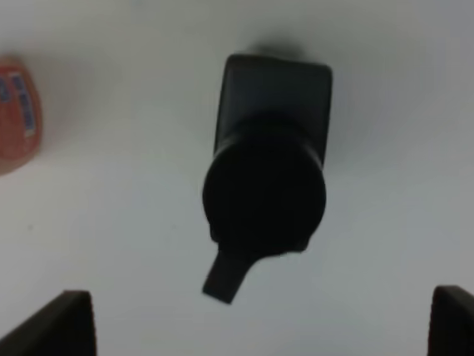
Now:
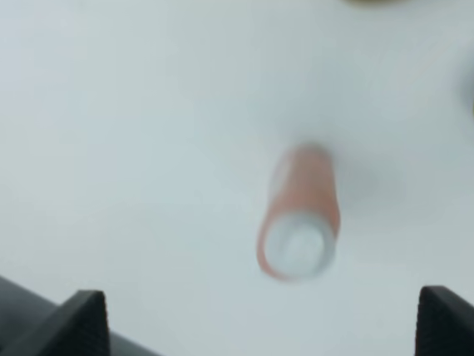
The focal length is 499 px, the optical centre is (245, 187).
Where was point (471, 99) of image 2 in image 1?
out of view
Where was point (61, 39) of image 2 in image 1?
out of view
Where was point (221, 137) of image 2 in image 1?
out of view
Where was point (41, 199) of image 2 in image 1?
out of view
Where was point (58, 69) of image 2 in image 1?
out of view
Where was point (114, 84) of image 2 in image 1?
out of view
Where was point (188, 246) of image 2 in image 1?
out of view
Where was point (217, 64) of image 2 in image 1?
out of view
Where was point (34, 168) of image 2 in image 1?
out of view
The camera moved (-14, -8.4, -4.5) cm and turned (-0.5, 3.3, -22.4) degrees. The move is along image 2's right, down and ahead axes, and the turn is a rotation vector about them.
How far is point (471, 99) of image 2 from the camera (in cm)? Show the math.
Same point in image 1: out of view, so can't triangulate
Depth by eye ~ 27.8 cm
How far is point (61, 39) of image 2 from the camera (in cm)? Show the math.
Same point in image 1: out of view, so can't triangulate
Depth by eye ~ 28.2 cm
